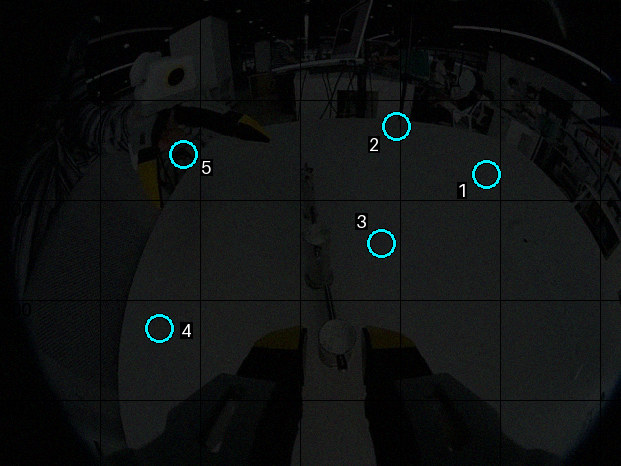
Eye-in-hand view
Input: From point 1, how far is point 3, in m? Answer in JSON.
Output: {"value_m": 0.352}
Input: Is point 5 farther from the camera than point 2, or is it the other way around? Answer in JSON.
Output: {"value": "point 5"}
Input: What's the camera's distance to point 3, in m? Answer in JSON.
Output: {"value_m": 0.217}
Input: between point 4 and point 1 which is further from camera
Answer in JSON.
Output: {"value": "point 1"}
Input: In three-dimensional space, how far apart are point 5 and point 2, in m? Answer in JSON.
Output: {"value_m": 0.819}
